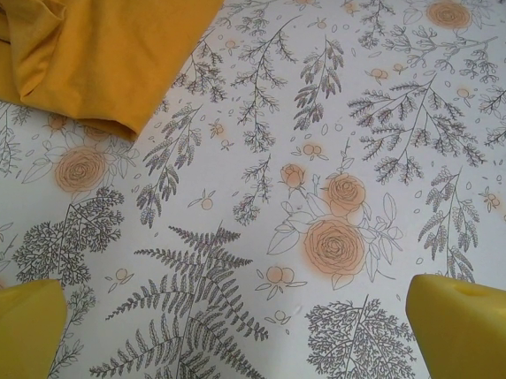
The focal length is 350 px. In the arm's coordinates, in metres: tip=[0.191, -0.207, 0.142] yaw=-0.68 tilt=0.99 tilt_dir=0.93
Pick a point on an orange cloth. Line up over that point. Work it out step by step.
Orange cloth: at (85, 38)
Going straight down, the gripper lands at: (249, 334)
Offset right in the picture ≈ -0.131 m
Offset up in the picture ≈ 0.227 m
Picture right, in the arm's axes = (cos(yaw), sin(yaw)) = (cos(-0.68), sin(-0.68)) = (0.778, -0.629)
Picture up, in the arm's axes = (-sin(yaw), cos(yaw)) = (0.629, 0.778)
Move = offset right · picture right + offset up · picture up = -0.131 · (0.778, -0.629) + 0.227 · (0.629, 0.778) = (0.041, 0.259) m
New position = tip + move = (0.191, -0.207) + (0.041, 0.259) = (0.232, 0.052) m
Length of the move = √(0.041² + 0.259²) = 0.262 m
Lined up before moving (within 0.02 m)? 0.262 ≥ 0.02, so no
